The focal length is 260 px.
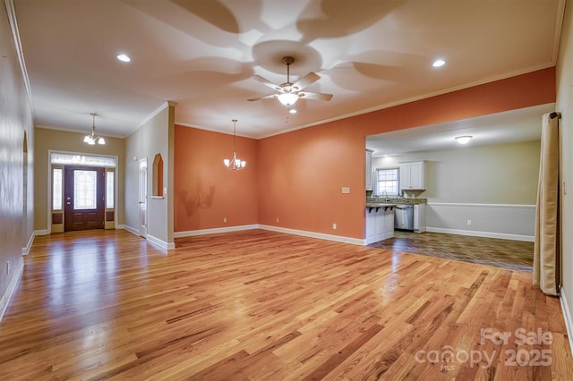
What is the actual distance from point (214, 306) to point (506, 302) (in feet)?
10.3

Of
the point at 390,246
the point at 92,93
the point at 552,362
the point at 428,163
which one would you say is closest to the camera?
the point at 552,362

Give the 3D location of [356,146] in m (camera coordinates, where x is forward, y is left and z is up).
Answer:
(5.82, -1.58, 1.00)

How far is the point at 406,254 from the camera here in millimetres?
4949

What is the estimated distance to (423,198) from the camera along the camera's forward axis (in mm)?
8461

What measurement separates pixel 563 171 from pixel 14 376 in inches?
194

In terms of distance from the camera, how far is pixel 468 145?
24.3ft

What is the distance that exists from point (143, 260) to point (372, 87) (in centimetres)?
491

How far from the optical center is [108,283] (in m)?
3.35

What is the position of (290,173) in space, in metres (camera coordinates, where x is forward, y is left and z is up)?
(7.44, -0.12, 0.48)

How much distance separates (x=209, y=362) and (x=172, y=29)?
127 inches

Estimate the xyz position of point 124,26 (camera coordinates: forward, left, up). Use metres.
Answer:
(2.80, 1.74, 1.77)

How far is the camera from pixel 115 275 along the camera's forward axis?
11.9 ft

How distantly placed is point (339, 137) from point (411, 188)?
3995 millimetres

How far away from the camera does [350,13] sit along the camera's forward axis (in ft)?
8.51

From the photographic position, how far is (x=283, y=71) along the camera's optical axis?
383 cm

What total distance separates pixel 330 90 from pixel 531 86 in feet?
9.37

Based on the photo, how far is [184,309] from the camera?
2.61 metres

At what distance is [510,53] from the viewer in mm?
3312

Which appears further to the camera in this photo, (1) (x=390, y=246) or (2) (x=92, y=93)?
(1) (x=390, y=246)

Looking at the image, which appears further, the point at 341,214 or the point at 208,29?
the point at 341,214

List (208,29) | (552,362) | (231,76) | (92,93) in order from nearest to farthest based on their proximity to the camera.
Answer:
(552,362) < (208,29) < (231,76) < (92,93)

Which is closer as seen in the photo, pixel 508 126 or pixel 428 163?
pixel 508 126
